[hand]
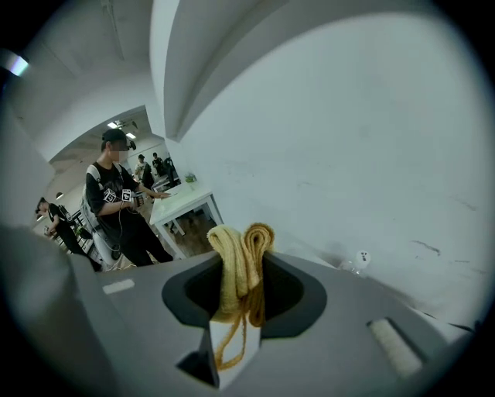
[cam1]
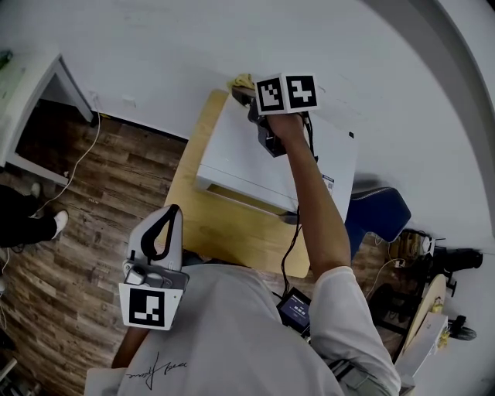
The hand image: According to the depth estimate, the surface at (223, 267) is 8.9 cm from the camera.
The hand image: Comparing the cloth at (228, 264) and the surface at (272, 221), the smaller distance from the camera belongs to the cloth at (228, 264).
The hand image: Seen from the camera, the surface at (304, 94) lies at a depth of 16.7 cm.
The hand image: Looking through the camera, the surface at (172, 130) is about 123.3 cm away.
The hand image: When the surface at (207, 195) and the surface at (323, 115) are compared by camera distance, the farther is the surface at (207, 195).
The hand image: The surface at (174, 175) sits 216.2 cm from the camera.
